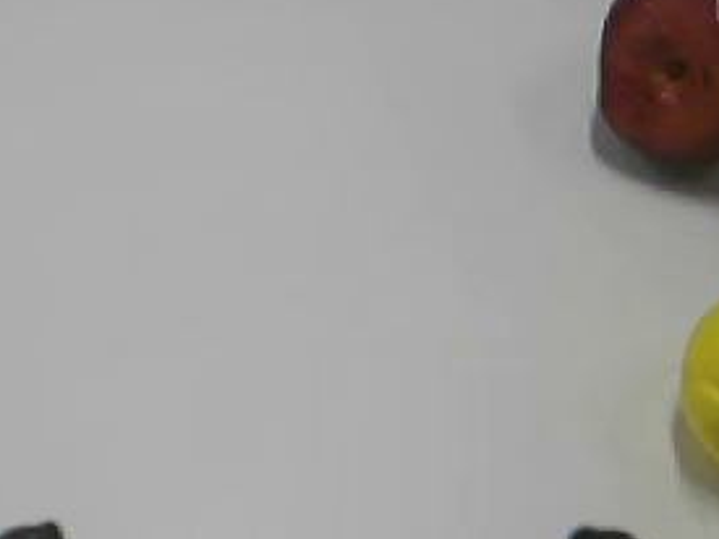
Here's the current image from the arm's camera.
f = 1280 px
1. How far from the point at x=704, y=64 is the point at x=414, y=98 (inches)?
4.2 in.
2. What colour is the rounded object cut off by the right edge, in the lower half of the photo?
It is bright yellow.
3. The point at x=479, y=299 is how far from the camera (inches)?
16.5 in.
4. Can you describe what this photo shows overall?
The photo looks down on a mostly empty, pale surface. A round fruit that looks like an apple is at the top right, and a rounded object is cut off by the right edge below it. Two dark tips, probably the gripper's fingers, poke in at the bottom edge.
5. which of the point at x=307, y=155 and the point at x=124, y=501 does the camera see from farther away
The point at x=307, y=155.
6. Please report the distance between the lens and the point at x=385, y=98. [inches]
18.8 in.
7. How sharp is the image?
Rather soft and slightly blurry.
